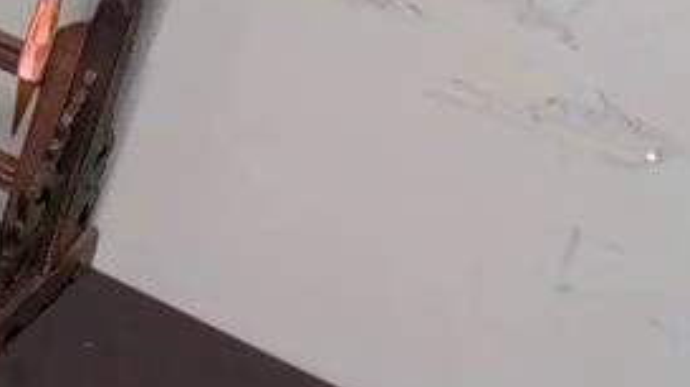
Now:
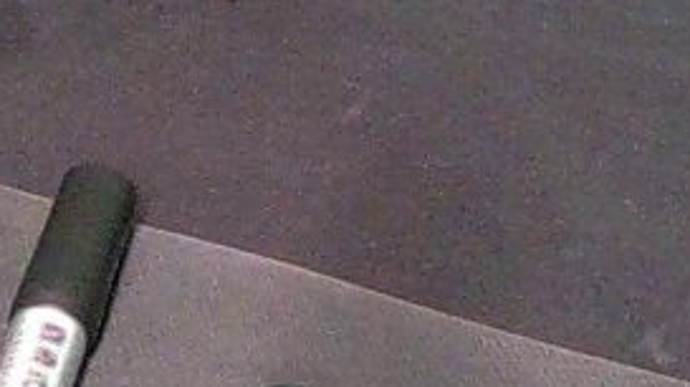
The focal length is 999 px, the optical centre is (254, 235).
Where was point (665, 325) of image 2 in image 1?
out of view
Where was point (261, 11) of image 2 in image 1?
out of view
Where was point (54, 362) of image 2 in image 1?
out of view
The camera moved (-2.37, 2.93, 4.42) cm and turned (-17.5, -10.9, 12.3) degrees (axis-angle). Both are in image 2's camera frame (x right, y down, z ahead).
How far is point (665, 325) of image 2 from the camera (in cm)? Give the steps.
In image 1: out of view, so can't triangulate
Depth by eye ≈ 24.1 cm
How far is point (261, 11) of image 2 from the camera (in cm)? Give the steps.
In image 1: out of view, so can't triangulate
Depth by eye ≈ 32.7 cm
